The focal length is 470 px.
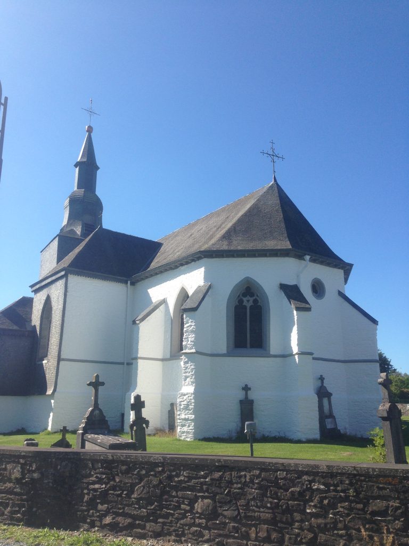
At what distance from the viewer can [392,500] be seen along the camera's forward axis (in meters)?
5.21

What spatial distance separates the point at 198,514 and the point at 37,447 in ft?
9.84

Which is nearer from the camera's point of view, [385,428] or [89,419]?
[385,428]

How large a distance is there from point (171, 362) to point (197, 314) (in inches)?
130

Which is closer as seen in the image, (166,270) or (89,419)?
(89,419)

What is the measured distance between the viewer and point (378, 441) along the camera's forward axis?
8570mm

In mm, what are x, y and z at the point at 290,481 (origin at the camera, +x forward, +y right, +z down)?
(5703, 1033, 2497)

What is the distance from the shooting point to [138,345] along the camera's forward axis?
66.3ft

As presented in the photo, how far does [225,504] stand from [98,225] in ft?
85.1

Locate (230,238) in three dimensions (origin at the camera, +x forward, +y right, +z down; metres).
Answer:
(19.28, 1.07, -1.39)

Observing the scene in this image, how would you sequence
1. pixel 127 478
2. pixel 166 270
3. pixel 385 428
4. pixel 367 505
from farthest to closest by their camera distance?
pixel 166 270 > pixel 385 428 > pixel 127 478 > pixel 367 505

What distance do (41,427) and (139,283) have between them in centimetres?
805

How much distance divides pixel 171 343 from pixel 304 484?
15062mm

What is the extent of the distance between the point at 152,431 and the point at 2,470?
1251cm

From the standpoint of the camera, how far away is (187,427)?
1675 centimetres

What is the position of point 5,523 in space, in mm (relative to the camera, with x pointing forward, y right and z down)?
(7062, -2958, 3718)

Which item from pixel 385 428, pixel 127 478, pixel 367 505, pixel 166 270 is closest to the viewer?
pixel 367 505

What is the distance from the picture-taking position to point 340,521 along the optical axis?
5.39 metres

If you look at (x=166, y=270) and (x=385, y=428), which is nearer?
(x=385, y=428)

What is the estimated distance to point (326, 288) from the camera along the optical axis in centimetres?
1947

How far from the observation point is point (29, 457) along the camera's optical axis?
721cm

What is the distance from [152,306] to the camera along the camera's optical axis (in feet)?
68.9

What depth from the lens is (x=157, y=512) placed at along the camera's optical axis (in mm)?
6363
